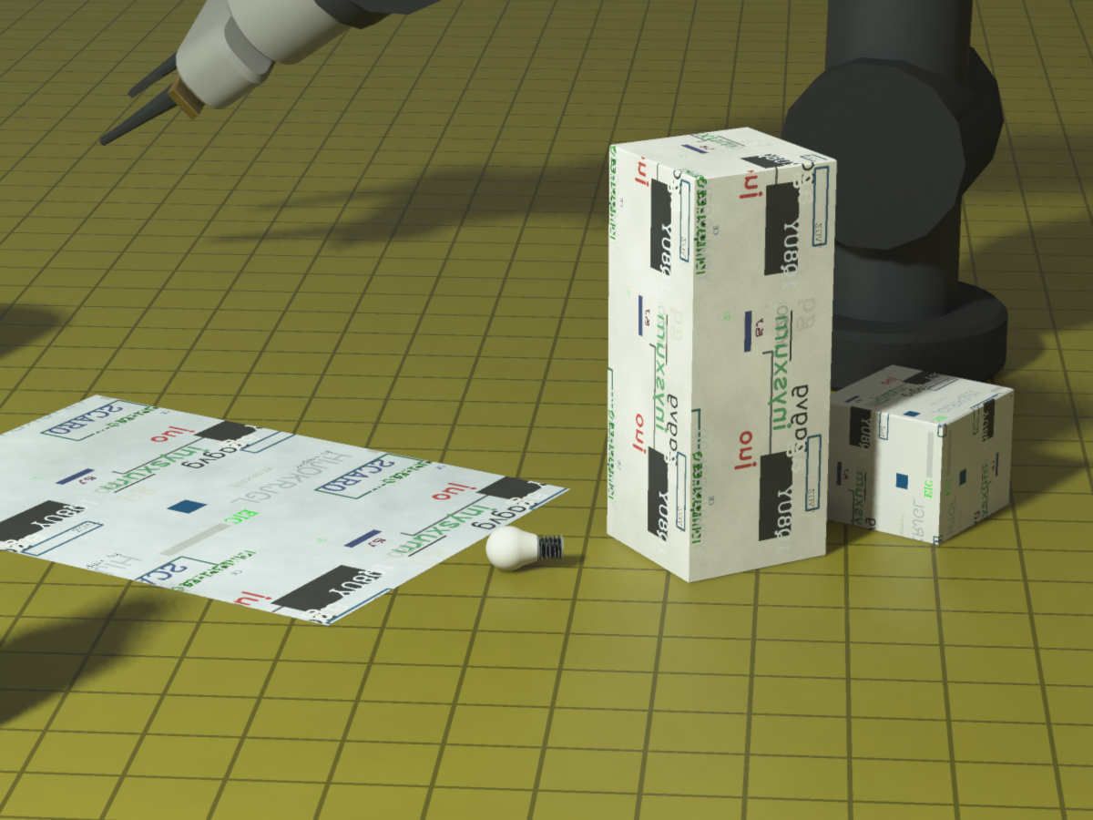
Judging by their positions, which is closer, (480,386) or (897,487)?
(897,487)

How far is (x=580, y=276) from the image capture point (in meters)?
1.96

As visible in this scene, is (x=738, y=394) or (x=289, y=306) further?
(x=289, y=306)

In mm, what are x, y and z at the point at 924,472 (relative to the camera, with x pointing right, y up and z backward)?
(177, -29, -1503)

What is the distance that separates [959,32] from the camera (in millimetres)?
1704

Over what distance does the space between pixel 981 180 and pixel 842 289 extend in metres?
0.47

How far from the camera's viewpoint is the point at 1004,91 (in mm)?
2455

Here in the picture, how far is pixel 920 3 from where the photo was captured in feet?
5.53

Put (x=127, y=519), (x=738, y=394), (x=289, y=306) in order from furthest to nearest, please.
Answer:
1. (x=289, y=306)
2. (x=127, y=519)
3. (x=738, y=394)

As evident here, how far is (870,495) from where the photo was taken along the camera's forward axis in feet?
5.00

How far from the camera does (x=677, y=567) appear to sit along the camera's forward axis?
1.47m

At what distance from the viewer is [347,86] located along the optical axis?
8.114 feet

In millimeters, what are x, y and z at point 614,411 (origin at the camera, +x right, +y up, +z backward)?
(32, -1, -1498)

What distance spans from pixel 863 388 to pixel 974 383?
55 millimetres

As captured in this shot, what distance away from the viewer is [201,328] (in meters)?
1.85

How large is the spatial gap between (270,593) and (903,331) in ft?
1.43

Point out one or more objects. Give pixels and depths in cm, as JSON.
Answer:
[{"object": "box", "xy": [720, 351], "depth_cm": 143.5}]

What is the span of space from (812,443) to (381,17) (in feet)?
1.46
